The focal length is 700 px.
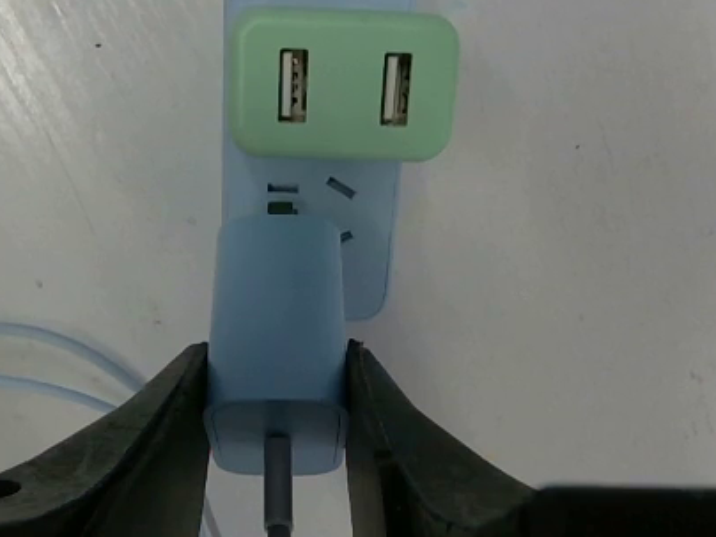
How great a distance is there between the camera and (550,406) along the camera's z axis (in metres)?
0.234

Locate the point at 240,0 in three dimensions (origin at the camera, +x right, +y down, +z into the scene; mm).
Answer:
(-26, -59, 152)

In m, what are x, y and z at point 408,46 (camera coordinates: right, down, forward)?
(0.008, -0.037, 0.118)

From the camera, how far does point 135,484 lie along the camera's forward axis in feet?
0.243

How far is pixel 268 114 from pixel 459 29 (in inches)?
3.55

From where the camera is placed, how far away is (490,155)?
0.201 m

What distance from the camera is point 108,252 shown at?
19.5 cm

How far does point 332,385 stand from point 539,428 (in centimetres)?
12.6

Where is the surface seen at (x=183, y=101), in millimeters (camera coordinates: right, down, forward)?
(-47, -45, 184)

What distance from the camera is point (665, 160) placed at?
21.0cm

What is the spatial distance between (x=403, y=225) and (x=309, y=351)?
0.260 ft

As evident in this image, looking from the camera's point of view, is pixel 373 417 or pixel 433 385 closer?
pixel 373 417

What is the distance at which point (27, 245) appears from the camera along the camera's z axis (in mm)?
191

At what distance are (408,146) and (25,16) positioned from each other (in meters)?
0.114

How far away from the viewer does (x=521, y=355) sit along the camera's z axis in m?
0.225

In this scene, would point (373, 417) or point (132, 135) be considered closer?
point (373, 417)

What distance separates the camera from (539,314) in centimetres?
22.1

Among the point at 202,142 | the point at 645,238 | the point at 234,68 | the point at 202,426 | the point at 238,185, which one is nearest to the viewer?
the point at 202,426

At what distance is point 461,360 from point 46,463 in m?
0.160

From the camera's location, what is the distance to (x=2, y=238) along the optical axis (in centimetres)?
18.9

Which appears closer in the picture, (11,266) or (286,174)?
(286,174)

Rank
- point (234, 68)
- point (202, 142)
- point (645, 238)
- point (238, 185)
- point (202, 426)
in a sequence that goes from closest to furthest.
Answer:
point (202, 426), point (234, 68), point (238, 185), point (202, 142), point (645, 238)

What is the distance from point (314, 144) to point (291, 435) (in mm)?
52
